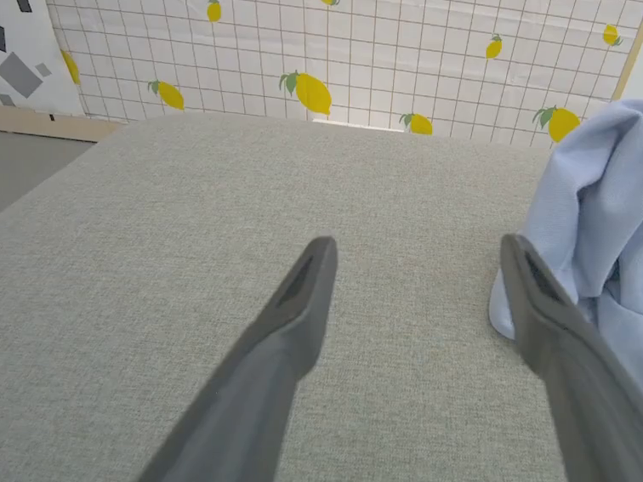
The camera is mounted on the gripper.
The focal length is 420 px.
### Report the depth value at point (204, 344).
23.5 centimeters or so.

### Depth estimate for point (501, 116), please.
Roughly 87.1 centimeters from the viewpoint.

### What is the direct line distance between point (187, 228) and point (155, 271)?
roughly 4.3 centimeters

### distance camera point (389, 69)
It's about 86.8 centimeters away.

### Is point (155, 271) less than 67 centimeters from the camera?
yes

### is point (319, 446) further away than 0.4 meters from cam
no

